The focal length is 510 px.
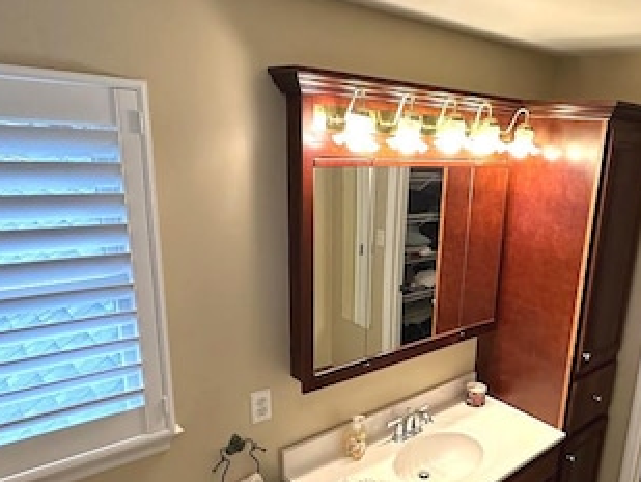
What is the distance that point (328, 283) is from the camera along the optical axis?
177 cm

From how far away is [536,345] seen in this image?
211 centimetres

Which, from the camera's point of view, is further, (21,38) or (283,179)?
(283,179)

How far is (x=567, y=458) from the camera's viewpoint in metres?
2.09

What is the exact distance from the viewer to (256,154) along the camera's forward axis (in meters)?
1.67

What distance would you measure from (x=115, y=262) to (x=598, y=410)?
210cm

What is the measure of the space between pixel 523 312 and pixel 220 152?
1.43 meters

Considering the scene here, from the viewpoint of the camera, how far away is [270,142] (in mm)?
1683

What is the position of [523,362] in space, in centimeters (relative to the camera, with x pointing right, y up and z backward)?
(95, -56, -218)

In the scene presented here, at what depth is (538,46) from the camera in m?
2.24

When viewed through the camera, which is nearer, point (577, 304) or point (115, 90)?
point (115, 90)

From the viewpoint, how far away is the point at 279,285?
5.79 ft

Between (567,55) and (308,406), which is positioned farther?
(567,55)

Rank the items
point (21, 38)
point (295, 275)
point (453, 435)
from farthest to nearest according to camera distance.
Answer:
point (453, 435), point (295, 275), point (21, 38)

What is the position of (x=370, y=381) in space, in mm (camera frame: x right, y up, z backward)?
(222, -579, -2051)

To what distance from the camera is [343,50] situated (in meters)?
1.77

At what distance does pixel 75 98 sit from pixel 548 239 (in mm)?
1673

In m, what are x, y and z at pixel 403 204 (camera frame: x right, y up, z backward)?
(0.33, 0.13, -1.92)

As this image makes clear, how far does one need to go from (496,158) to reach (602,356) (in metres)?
1.03

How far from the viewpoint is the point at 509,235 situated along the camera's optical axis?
87.0 inches

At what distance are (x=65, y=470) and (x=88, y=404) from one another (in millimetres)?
185

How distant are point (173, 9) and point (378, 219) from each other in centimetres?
85

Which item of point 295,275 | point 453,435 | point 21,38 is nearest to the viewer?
point 21,38
